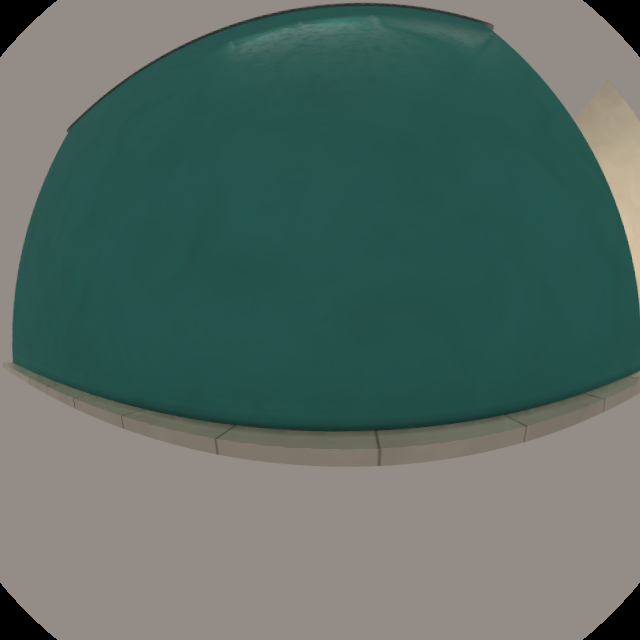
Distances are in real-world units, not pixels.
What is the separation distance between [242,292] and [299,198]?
344 mm

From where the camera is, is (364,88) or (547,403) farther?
(364,88)

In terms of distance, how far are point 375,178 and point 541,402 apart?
3.019 feet

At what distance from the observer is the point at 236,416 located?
69.7 centimetres

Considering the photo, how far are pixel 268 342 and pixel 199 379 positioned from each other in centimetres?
27.3

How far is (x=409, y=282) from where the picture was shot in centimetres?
65.7

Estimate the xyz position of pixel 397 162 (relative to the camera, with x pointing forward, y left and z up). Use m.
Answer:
(0.687, -0.257, 0.522)

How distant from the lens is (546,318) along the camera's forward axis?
1.907 feet

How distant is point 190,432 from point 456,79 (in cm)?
183.0

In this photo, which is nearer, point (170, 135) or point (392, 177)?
point (392, 177)

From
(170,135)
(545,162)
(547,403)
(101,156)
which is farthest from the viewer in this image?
(101,156)

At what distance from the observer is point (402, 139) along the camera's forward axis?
69.1cm

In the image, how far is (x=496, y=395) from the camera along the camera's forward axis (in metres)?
0.594

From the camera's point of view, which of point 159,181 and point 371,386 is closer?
point 371,386

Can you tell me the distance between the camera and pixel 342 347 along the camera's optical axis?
26.37 inches

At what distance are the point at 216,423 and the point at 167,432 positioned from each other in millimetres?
164

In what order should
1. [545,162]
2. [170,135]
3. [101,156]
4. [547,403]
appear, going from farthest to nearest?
[101,156]
[170,135]
[545,162]
[547,403]

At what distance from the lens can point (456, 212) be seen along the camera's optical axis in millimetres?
650

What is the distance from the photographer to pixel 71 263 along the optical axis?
35.75 inches

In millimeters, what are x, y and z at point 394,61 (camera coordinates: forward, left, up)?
(728, -375, 1301)

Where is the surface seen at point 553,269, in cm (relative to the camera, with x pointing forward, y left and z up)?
(58.4, -81.0, 17.5)

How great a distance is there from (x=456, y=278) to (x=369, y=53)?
1.293 meters

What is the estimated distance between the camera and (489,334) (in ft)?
2.008
